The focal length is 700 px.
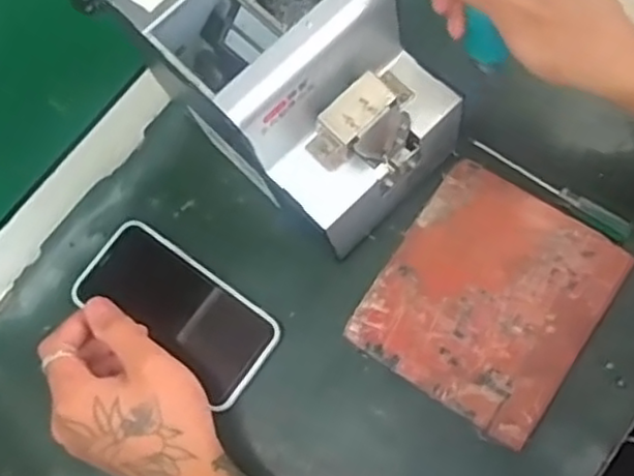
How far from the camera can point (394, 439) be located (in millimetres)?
462

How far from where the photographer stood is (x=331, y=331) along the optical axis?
0.485 m

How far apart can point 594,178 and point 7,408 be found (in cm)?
44.9

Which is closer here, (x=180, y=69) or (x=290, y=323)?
(x=180, y=69)

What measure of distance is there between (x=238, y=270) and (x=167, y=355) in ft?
0.281

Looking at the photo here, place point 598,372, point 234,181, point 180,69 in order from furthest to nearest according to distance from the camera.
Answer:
point 234,181 → point 598,372 → point 180,69

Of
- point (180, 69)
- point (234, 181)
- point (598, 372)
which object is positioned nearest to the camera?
point (180, 69)

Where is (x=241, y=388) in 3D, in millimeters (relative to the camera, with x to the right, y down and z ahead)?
(-51, 103, 483)

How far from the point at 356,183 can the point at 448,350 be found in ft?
0.389

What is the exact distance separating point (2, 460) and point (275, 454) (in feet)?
0.625

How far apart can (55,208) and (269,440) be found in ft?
0.773

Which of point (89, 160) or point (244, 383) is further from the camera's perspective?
point (89, 160)

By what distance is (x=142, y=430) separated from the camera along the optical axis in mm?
422

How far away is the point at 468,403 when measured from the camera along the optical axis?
423 mm

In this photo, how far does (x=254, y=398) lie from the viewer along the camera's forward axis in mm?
482

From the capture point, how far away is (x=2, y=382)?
51.2 cm

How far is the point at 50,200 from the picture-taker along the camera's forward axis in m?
0.541

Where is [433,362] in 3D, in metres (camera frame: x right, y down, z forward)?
(0.072, 0.077, 0.431)

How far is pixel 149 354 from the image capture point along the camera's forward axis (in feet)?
1.459

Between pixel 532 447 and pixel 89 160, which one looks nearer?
pixel 532 447

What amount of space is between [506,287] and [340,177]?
125 mm

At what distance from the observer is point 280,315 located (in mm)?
493

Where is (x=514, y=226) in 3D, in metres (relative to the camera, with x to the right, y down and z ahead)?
(0.127, -0.008, 0.445)
